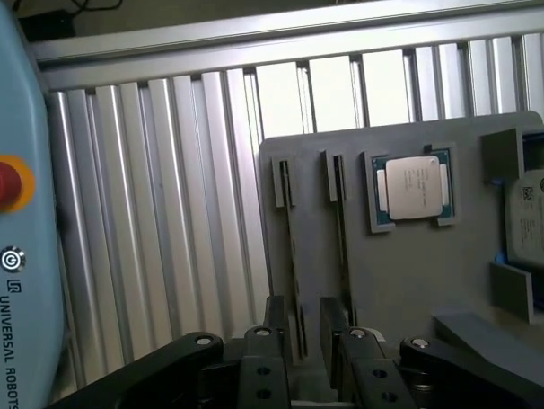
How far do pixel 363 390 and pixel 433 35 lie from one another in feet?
0.887

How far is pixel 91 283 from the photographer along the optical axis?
0.892 feet

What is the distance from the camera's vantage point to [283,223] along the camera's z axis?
0.866ft

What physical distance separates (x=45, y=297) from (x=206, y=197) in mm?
126

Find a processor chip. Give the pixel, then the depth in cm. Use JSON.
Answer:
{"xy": [413, 187], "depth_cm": 24.4}

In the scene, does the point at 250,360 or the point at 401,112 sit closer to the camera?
the point at 250,360

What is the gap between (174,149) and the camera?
0.885ft

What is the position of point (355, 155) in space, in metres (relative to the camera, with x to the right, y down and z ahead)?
(0.061, -0.036, 0.258)

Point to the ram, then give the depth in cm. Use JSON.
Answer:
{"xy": [292, 250], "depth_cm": 25.7}

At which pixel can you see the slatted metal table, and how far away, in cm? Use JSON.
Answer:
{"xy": [164, 214], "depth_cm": 27.1}

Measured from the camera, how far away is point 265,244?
270 mm

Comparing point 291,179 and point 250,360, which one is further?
point 291,179

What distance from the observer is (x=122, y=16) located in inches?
44.10

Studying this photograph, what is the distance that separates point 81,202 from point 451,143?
27.7 cm

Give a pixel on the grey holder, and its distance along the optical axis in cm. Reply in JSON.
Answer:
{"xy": [407, 286], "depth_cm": 26.0}

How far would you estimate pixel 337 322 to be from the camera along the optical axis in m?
0.124

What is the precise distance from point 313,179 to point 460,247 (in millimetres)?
120

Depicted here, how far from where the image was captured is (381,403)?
72mm

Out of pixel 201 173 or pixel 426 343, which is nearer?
pixel 426 343

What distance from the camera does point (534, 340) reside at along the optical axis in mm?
262

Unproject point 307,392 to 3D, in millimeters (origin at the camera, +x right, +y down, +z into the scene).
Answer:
(25, 132, 245)

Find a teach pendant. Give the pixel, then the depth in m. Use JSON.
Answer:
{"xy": [13, 214], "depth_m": 0.228}
